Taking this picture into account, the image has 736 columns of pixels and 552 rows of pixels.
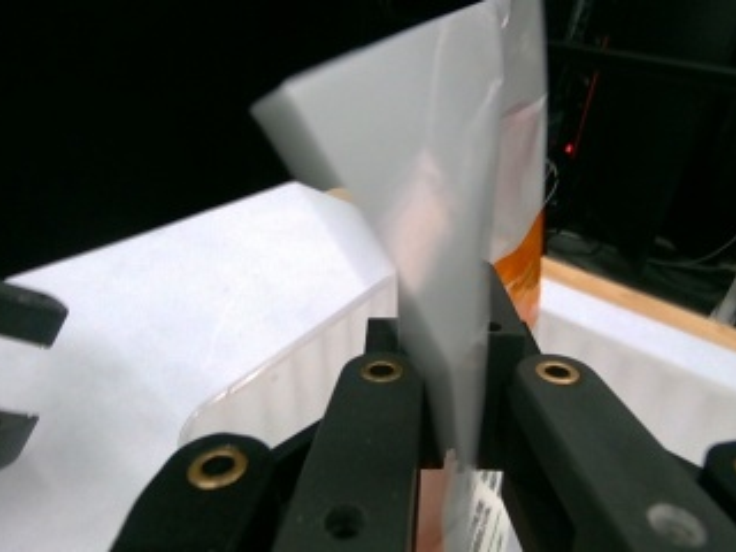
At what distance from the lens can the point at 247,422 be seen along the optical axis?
0.545 feet

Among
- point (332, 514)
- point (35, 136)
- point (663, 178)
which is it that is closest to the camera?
point (332, 514)

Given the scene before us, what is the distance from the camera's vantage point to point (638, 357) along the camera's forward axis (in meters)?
0.179

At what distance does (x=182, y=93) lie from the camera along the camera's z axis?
1.060 meters

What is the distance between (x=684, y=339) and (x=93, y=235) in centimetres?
105.3

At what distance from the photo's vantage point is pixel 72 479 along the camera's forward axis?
0.766ft

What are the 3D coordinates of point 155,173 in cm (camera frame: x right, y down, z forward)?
(-44.8, -21.7, 108.3)

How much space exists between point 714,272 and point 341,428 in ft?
6.650

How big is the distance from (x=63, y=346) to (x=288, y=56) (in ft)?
3.496

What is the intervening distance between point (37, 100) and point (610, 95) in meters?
1.599

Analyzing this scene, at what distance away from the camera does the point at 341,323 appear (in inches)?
7.73

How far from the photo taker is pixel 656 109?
138.6cm

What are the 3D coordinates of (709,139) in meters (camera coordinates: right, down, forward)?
(1.113, -0.446, 1.555)

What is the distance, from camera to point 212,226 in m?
0.447

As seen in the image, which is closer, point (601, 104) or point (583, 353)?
point (583, 353)

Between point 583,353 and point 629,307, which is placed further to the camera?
point 629,307

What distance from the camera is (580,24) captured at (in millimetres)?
1639
